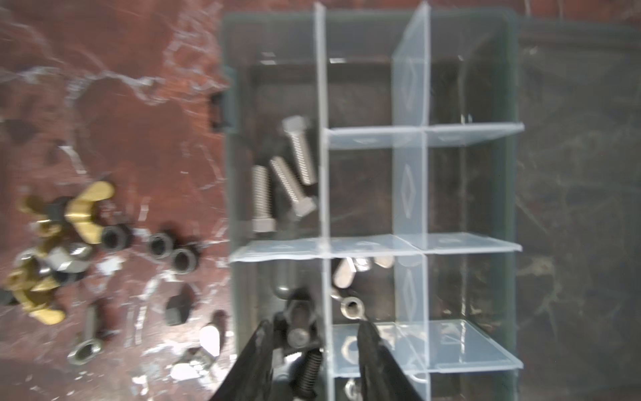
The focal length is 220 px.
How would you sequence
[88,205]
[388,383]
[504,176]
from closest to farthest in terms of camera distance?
[388,383] < [504,176] < [88,205]

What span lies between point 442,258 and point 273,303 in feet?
0.511

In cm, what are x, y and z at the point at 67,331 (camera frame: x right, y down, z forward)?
(-21.8, 10.7, 19.9)

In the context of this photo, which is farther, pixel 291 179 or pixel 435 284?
pixel 435 284

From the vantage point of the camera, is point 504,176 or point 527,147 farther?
point 527,147

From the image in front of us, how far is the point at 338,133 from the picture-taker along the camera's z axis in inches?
5.50

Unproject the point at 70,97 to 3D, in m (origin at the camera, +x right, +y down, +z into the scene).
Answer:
(-0.209, -0.083, 0.192)

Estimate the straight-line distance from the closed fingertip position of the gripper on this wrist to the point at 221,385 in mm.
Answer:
41

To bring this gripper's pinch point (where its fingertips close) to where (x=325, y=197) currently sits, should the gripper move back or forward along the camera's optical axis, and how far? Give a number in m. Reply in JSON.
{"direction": "forward", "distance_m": 0.046}

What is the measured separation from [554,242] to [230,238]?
0.279 metres

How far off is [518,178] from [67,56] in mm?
404

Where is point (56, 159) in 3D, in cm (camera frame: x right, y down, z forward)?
(-22.2, -3.4, 19.4)

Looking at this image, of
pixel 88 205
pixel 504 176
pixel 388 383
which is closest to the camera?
pixel 388 383

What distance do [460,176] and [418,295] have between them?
108mm

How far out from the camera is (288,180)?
180mm

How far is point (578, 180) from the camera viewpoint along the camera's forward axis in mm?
202

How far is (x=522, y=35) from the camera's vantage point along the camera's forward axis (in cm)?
19.6

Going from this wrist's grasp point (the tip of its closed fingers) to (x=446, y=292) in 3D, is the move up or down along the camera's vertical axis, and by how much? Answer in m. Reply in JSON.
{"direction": "down", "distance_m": 0.025}

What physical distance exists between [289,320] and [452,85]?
0.758 feet

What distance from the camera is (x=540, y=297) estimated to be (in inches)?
8.09

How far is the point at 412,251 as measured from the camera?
14.3 cm

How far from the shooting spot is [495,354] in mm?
156

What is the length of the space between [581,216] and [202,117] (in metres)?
0.348

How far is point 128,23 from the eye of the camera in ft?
0.627

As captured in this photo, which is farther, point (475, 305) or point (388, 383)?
point (475, 305)

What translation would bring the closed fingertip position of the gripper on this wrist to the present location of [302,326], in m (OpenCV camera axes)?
(-0.009, 0.034, 0.068)

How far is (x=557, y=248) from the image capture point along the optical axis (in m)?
0.204
